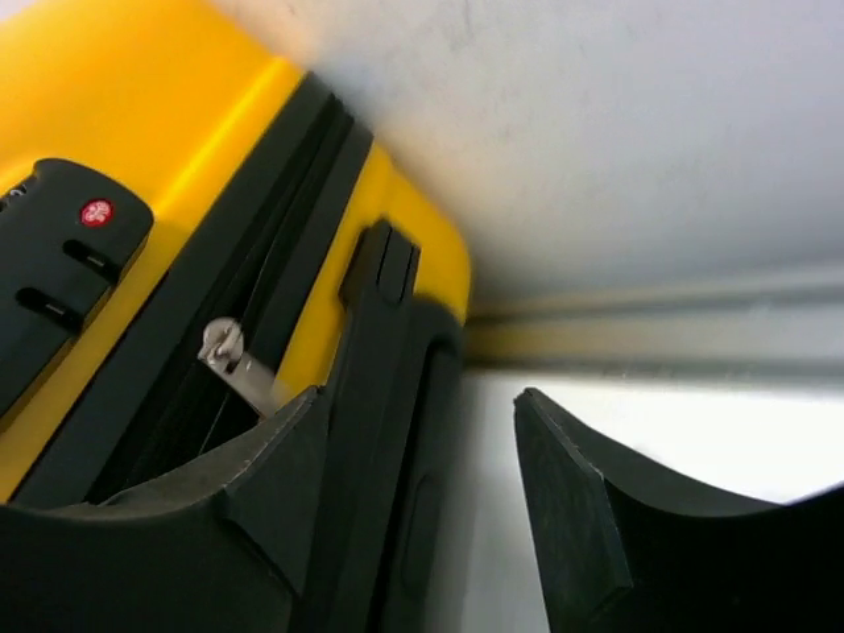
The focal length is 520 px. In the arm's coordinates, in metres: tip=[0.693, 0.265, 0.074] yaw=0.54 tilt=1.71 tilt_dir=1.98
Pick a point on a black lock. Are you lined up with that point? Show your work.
Black lock: pixel (74, 244)
Going straight down, the gripper lands at: (571, 501)
Error right in the image ≈ -0.029 m
Error up in the image ≈ 0.008 m
Image right, in the arm's axes = (cos(yaw), sin(yaw)) = (cos(0.54), sin(0.54)) = (0.858, 0.514)
Image up, in the arm's axes = (-sin(yaw), cos(yaw)) = (-0.514, 0.858)
Move = error right × image right + error up × image up = -0.029 × (0.858, 0.514) + 0.008 × (-0.514, 0.858) = (-0.029, -0.008) m
Goal = tip + move = (0.693, 0.265) + (-0.029, -0.008) = (0.664, 0.257) m
Distance to move = √((-0.029)² + (-0.008)²) = 0.030 m
Lined up (within 0.02 m)? 0.030 ≥ 0.02, so no
